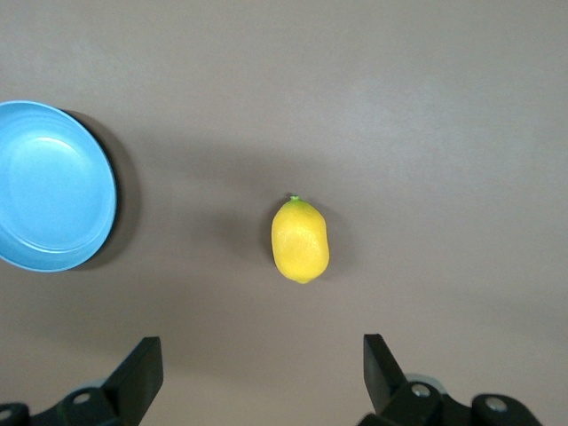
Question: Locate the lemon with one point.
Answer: (301, 240)

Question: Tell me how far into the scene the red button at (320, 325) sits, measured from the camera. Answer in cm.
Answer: Not in view.

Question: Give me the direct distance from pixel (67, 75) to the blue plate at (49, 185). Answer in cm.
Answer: Approx. 12.8 cm.

